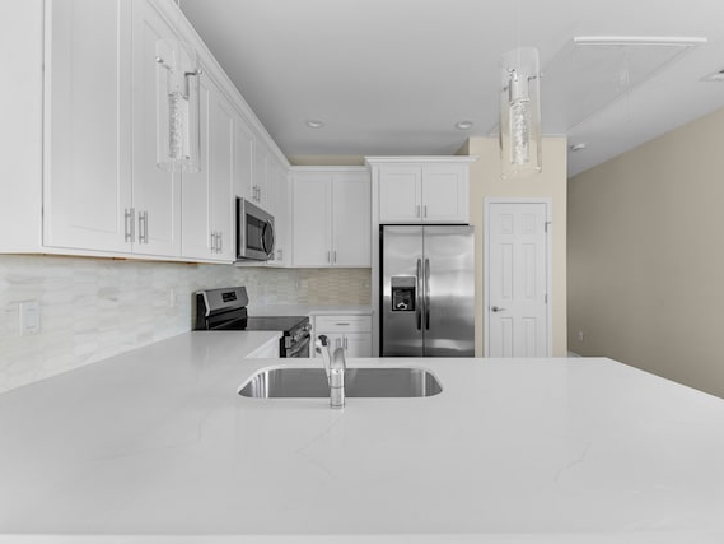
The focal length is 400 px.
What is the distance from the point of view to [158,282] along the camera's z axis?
2177mm

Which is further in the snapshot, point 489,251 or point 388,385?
point 489,251

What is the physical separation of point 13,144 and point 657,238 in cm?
515

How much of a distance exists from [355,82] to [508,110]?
183cm

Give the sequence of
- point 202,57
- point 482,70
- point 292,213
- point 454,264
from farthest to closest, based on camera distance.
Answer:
point 292,213
point 454,264
point 482,70
point 202,57

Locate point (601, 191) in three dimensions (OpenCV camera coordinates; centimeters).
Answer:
(310, -104, 524)

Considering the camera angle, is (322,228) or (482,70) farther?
(322,228)

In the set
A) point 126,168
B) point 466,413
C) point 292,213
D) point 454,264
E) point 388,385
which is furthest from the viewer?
point 292,213

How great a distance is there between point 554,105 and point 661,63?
2.54 feet

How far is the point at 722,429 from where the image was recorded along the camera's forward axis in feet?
3.08

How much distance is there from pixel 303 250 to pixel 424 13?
258 cm

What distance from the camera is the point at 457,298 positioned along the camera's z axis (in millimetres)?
3585

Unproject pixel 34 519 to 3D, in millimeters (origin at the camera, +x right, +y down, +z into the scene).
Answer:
(-490, 370, 599)

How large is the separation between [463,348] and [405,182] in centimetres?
163

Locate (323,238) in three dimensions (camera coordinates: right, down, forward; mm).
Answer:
(-404, -349, 4239)

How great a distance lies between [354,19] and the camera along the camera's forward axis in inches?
84.2

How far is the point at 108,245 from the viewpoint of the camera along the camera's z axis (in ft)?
4.09

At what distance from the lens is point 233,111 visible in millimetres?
2476

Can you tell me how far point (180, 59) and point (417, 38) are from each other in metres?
1.69

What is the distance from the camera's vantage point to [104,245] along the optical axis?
1.23 metres

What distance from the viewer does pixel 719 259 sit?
139 inches

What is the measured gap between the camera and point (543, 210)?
3989mm
